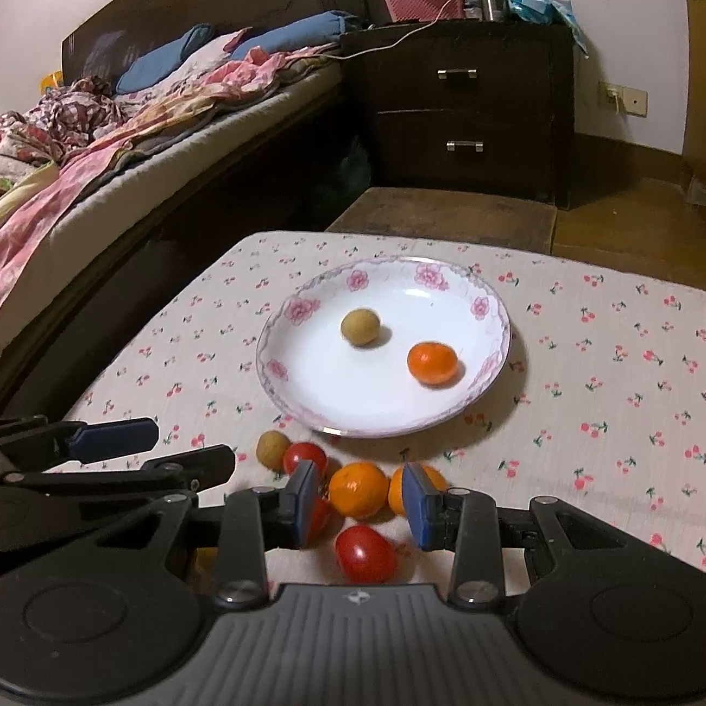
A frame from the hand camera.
In this picture, how far from the camera is the tan round fruit? Close to 31.3 centimetres.
Give me the width of the tan round fruit, please. 3.5 centimetres
How far away from the viewer does the cherry-print cloth sit? I'd estimate 25.5 centimetres.
Estimate how far the white floral plate at pixel (300, 397) lies from the mandarin at pixel (433, 363) in the physical scene. Roughly 9.7 centimetres in a straight line.
the mandarin, width 3.5 centimetres, roughly.
